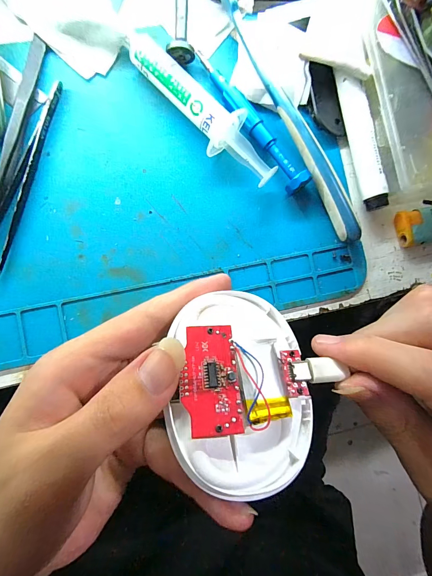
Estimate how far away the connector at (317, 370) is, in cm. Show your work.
Edge pixels: (292, 374), (350, 371)
Real size ≈ 2.5 cm
Apparent size = √((350 - 292)² + (374 - 371)²) = 58 px
Focal length ≈ 290 px
Distance = focal length × real size / apparent size = 290 × 2.5 / 58 = 12.5 cm
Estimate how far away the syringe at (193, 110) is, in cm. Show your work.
Edge pixels: (133, 32), (260, 187)
Real size ≈ 12.4 cm
Apparent size = √((260 - 133)² + (187 - 32)²) = 200 px
Distance = focal length × real size / apparent size = 290 × 12.4 / 200 = 18.0 cm
